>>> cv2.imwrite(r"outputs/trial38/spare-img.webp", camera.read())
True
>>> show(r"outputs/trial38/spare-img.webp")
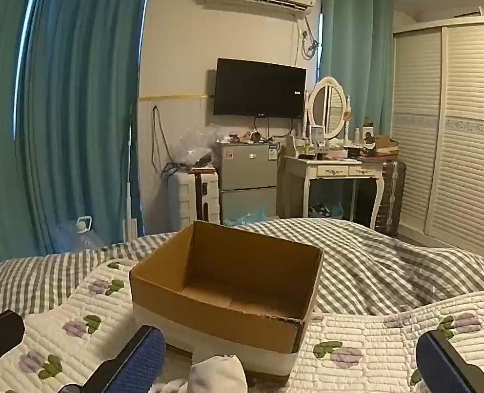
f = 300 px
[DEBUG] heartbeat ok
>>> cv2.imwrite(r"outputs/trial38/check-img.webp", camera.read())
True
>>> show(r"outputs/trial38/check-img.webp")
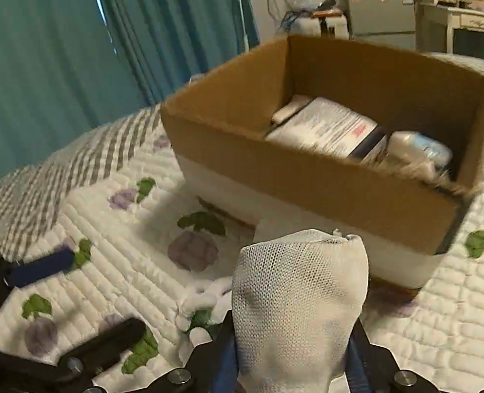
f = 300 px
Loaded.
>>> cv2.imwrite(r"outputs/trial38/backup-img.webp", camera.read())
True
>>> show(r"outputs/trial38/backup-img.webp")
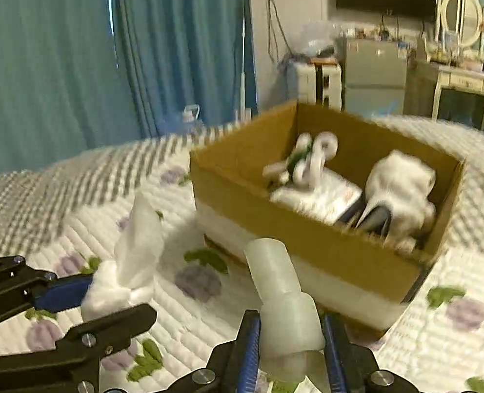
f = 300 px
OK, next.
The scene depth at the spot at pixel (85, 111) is 1.5 m.
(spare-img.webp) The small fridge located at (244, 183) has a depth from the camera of 2.0 m.
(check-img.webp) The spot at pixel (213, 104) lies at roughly 0.3 m from the camera.
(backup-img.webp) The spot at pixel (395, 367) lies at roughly 0.2 m from the camera.
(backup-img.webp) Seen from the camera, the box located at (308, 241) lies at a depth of 0.2 m.
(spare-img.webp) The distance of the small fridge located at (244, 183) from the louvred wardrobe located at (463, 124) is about 1.8 m.
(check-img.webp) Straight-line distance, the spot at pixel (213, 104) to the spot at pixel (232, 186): 0.1 m.
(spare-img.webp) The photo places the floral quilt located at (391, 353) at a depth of 0.3 m.
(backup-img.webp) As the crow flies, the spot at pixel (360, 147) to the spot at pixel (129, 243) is 0.3 m.
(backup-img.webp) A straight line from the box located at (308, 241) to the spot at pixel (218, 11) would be 2.1 m long.
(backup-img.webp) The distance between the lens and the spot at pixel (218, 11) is 1.8 m.
